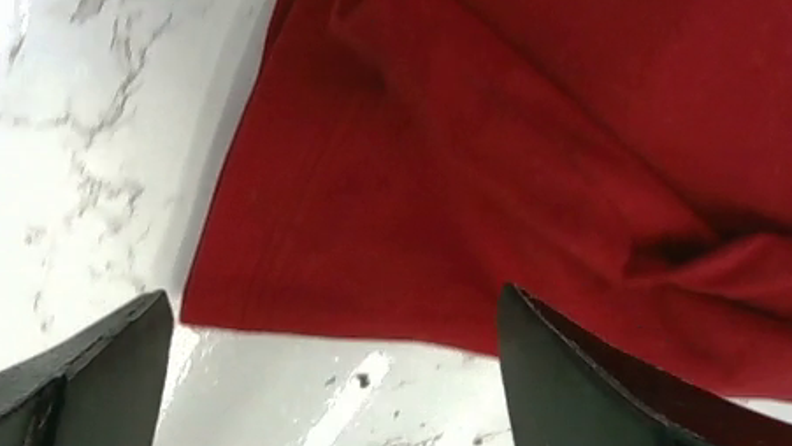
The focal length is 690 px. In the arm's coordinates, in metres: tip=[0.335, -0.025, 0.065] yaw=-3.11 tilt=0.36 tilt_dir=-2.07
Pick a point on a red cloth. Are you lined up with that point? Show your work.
Red cloth: at (576, 67)
Where the gripper would land: (299, 193)
Offset right in the picture: about 0.079 m
Offset up in the picture: about 0.029 m
Picture right, in the arm's axes = (cos(yaw), sin(yaw)) = (cos(-3.11), sin(-3.11)) = (-1.000, -0.032)
Picture up, in the arm's axes = (-sin(yaw), cos(yaw)) = (0.032, -1.000)
Move = offset right * picture right + offset up * picture up = 0.079 * (-1.000, -0.032) + 0.029 * (0.032, -1.000) = (-0.078, -0.032) m
Target = tip + move = (0.335, -0.025) + (-0.078, -0.032) = (0.257, -0.057) m
Length of the move = sqrt((-0.078)^2 + (-0.032)^2) = 0.084 m
Lined up (within 0.02 m)? 0.084 >= 0.02, so no
